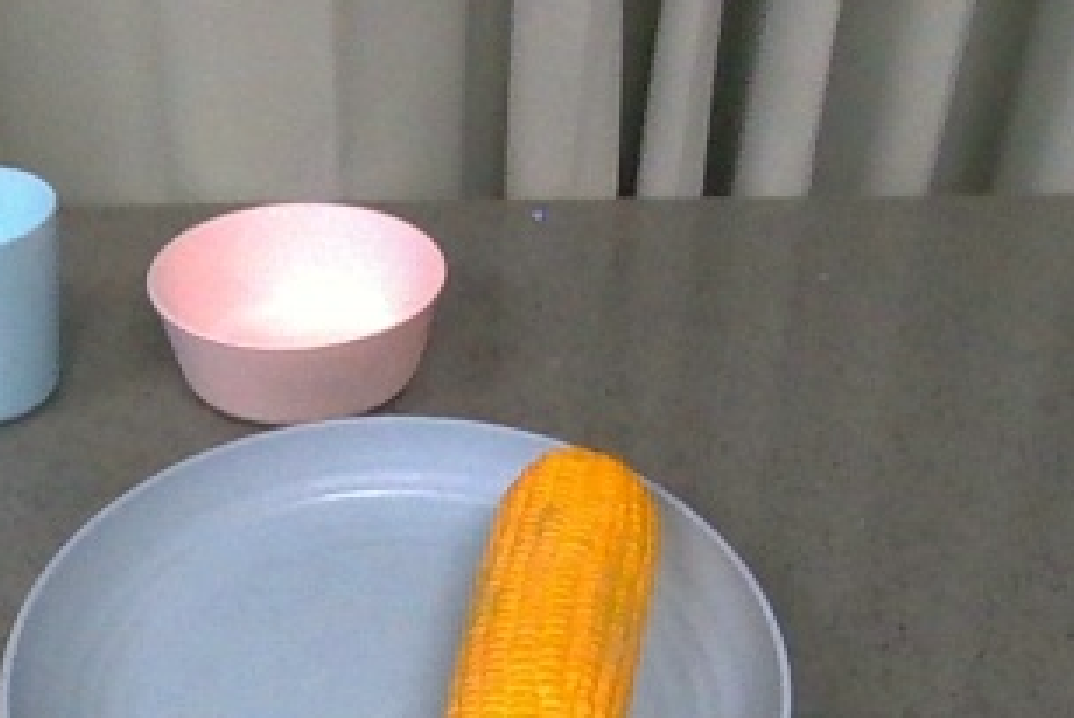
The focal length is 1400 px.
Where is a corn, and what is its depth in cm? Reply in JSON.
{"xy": [540, 663], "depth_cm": 36.9}
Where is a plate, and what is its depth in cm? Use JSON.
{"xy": [208, 684], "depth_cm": 42.4}
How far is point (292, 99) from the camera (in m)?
0.687
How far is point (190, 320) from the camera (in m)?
0.579
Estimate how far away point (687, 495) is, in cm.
51.0
